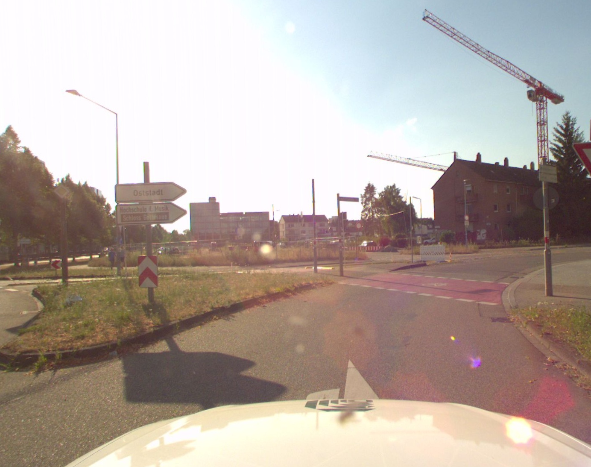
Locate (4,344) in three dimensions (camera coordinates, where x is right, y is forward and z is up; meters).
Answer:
(-4.71, 7.23, -1.80)

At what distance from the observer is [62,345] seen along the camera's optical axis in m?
6.24

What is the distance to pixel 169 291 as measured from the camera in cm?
1316

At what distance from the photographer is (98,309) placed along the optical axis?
9.43 meters

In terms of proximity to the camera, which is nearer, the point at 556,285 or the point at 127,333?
the point at 127,333

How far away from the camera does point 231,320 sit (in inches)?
326

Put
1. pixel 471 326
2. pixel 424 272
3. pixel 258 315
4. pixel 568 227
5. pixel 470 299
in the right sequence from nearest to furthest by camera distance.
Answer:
pixel 471 326
pixel 258 315
pixel 470 299
pixel 424 272
pixel 568 227

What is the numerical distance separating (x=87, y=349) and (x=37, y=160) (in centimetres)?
5155

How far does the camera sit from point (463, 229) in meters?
59.7

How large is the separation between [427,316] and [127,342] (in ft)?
17.1

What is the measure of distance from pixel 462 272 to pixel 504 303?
810 centimetres

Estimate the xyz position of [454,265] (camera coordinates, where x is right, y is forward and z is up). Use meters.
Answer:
(8.16, 20.39, -1.64)

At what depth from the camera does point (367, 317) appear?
797cm

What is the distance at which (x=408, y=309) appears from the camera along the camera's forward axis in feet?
28.4

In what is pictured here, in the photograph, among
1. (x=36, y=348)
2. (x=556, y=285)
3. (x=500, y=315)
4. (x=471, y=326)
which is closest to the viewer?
(x=36, y=348)

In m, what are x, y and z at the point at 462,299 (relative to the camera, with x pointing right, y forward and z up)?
(4.13, 9.76, -1.60)

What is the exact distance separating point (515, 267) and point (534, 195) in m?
9.16

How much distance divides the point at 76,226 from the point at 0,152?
14.5 meters

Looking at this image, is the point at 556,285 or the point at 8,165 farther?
the point at 8,165

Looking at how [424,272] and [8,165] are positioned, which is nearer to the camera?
[424,272]

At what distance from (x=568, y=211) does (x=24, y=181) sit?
64.3 meters

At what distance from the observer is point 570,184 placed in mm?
56277

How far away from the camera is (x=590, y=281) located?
458 inches
